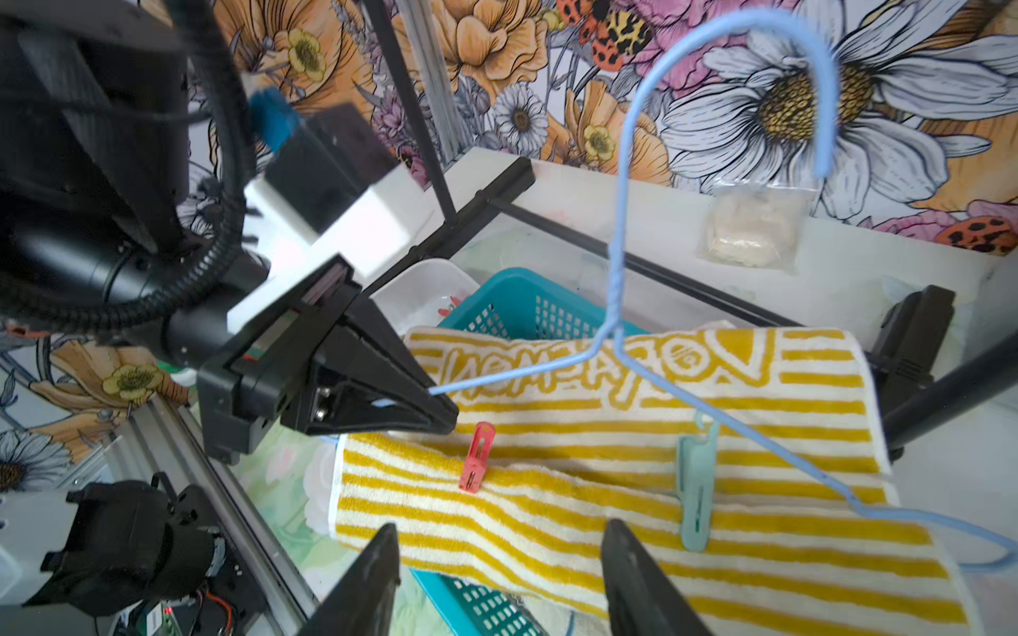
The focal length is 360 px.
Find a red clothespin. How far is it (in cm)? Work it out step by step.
Location: (475, 465)
Endpoints: (468, 491), (487, 422)
Apparent size = sqrt((487 - 468)^2 + (491 - 422)^2) = 72 px
Real size: about 4.5 cm
Distance from the camera = focal length * real size / apparent size = 360 * 4.5 / 72 = 22.5 cm
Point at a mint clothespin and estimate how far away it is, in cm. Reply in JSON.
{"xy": [698, 451], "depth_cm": 20.2}
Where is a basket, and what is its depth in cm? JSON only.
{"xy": [521, 308], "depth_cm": 42.0}
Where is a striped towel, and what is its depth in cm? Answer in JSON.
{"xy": [800, 568], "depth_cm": 19.0}
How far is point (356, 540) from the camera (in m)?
0.246
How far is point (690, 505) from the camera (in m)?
0.202
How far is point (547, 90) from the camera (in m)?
0.621
